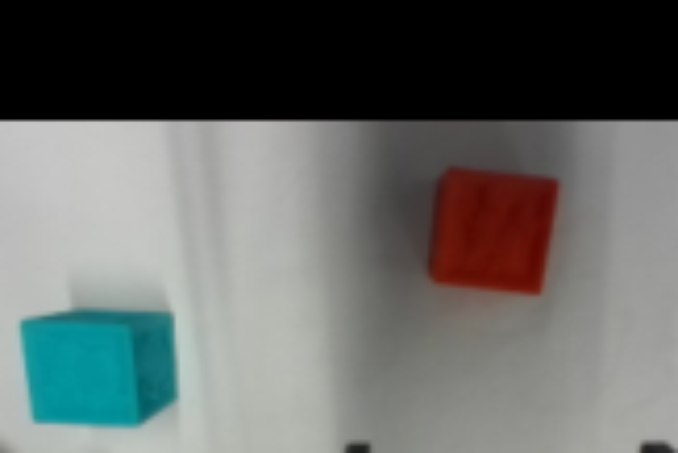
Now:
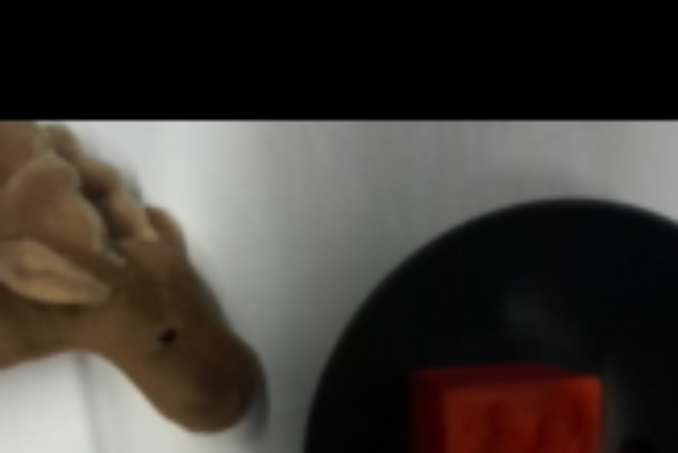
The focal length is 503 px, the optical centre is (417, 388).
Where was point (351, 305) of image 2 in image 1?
out of view
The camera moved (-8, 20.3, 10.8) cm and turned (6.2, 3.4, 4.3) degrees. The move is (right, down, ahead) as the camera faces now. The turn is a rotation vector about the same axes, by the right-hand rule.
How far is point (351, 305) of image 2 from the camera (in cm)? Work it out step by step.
Same point in image 1: out of view, so can't triangulate
Depth by eye: about 21.8 cm
